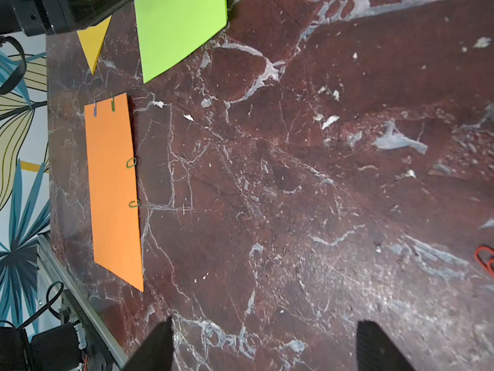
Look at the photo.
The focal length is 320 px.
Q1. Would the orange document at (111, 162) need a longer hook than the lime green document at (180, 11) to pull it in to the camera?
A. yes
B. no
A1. A

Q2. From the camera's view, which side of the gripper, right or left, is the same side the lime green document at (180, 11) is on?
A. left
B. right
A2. A

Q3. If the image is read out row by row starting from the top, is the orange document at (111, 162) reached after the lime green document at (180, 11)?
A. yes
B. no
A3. A

